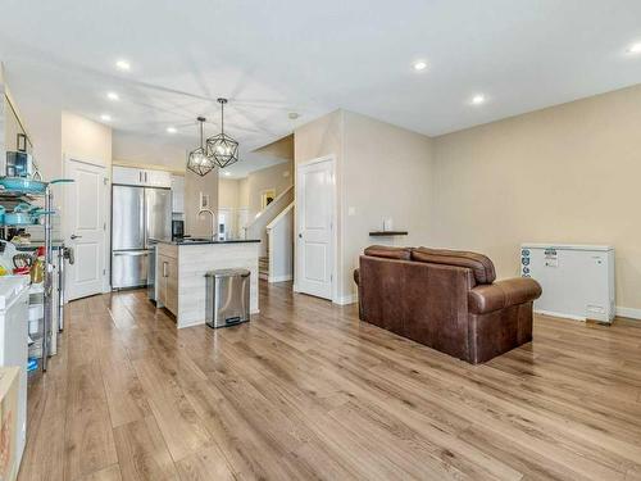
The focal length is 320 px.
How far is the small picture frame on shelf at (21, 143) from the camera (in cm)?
377.1
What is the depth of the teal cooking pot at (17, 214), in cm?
207.2
